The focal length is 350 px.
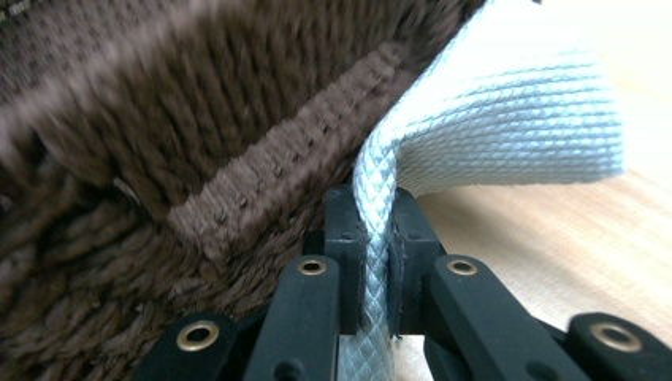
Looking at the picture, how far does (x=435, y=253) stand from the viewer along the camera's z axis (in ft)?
0.247

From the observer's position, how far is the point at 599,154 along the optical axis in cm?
8.6

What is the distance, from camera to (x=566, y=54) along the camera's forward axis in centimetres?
7.8

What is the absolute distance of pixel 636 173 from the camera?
6.26 inches

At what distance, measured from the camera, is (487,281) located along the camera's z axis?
6.5 centimetres

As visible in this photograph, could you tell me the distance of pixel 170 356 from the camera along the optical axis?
52mm

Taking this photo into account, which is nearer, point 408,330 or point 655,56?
point 408,330

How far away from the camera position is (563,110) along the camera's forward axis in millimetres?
82

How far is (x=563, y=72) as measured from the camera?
0.259ft

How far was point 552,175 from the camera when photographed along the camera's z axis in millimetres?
95

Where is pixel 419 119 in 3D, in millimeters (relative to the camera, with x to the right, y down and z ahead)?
(21, -17, 85)

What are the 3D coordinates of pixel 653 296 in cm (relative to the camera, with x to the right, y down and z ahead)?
(12.3, 4.1, 13.3)

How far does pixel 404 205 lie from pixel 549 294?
0.091 m

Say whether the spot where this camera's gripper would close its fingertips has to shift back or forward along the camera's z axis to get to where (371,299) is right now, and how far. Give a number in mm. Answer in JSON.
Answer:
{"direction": "back", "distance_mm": 27}

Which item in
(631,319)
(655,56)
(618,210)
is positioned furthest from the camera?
(655,56)

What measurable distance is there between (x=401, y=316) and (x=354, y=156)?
0.142 feet

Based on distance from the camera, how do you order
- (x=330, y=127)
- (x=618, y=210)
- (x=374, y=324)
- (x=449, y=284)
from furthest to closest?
(x=618, y=210) → (x=330, y=127) → (x=374, y=324) → (x=449, y=284)

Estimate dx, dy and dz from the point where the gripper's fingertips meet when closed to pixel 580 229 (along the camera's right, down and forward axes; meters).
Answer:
(0.099, 0.011, 0.037)

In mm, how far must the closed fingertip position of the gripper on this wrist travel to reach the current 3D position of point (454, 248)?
64

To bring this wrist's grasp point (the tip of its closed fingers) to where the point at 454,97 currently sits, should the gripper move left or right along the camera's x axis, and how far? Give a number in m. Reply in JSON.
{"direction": "right", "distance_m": 0.020}

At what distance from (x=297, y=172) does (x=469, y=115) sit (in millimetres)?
50

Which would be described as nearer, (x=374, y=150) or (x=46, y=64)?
(x=374, y=150)

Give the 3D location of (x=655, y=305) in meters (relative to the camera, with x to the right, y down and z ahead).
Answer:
(0.122, 0.044, 0.131)

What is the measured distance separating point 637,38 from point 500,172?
0.184 m
